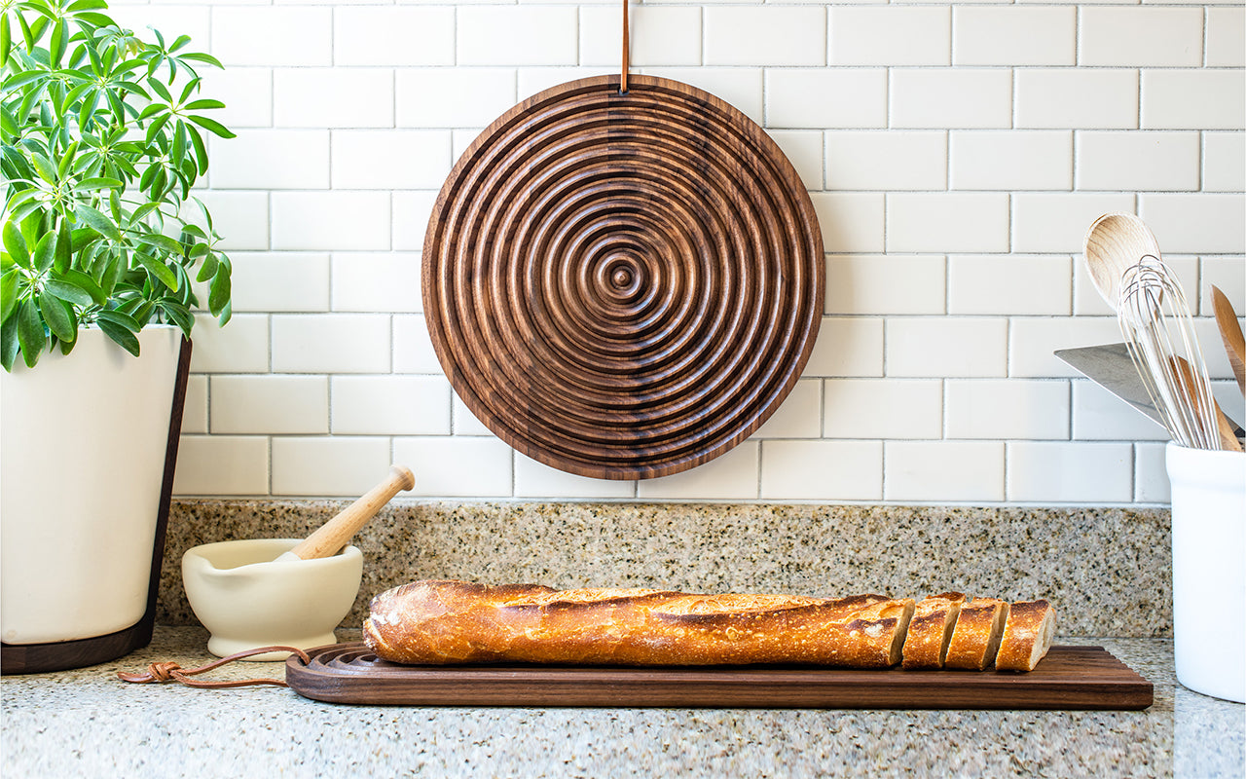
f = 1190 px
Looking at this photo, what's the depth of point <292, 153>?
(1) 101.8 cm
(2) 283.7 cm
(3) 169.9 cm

(1) 101.8 cm

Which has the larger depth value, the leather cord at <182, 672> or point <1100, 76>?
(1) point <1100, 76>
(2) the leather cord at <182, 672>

(1) point <1100, 76>

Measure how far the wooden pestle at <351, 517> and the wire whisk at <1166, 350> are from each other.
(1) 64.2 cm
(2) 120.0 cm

(1) 64.2 cm

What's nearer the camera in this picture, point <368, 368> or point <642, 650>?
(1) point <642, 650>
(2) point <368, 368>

(1) point <642, 650>

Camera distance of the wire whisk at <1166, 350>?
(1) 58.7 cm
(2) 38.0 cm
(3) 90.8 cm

(3) 90.8 cm

